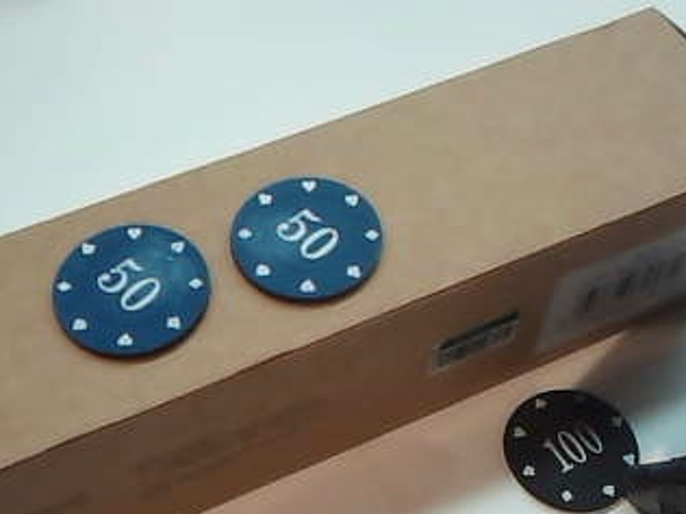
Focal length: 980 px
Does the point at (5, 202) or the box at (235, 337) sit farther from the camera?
The point at (5, 202) is further away.

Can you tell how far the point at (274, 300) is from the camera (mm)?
I'd say 241 millimeters.

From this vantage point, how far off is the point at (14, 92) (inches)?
The depth is 14.6 inches.

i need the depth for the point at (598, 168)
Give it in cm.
It's about 26.8 centimeters away.

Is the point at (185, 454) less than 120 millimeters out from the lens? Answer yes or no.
no

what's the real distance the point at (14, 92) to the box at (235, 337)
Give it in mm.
186 millimeters

